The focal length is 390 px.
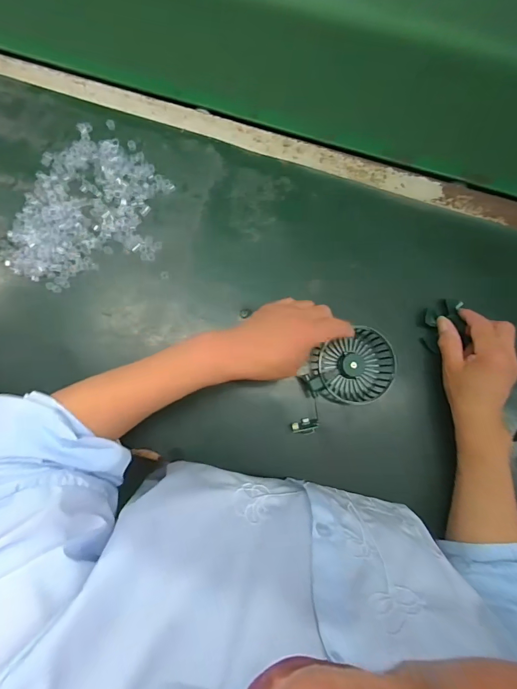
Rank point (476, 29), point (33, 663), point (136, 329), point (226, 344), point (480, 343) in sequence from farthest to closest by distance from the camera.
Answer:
point (476, 29) > point (136, 329) > point (480, 343) > point (226, 344) > point (33, 663)

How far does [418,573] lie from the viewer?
305mm

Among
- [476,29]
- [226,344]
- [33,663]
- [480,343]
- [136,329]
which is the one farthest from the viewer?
[476,29]

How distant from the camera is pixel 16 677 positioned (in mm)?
171

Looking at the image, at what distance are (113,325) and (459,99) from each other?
783mm

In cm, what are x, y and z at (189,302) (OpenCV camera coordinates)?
(-8.5, -5.1, 47.5)

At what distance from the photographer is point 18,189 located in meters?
0.48

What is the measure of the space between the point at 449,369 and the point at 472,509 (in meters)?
0.16

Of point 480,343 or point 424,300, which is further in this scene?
point 424,300

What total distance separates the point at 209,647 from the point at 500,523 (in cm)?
35.8

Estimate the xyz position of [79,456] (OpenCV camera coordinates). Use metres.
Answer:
(-0.151, 0.095, 0.327)

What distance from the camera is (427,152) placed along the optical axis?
2.773 feet

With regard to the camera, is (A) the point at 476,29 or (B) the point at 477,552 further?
(A) the point at 476,29

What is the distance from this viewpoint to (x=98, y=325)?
47.3 centimetres

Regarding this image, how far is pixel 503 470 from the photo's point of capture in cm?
42.5

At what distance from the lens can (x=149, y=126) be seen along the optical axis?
0.49 metres

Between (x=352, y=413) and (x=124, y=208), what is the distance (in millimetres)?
375

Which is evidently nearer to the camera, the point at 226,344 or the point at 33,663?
the point at 33,663

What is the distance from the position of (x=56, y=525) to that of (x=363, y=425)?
33.2cm

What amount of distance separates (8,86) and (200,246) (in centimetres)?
31.9

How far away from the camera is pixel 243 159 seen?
0.50 metres

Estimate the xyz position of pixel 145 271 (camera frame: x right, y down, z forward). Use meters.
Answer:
(-0.138, -0.090, 0.473)

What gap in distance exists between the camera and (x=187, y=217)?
0.48 metres
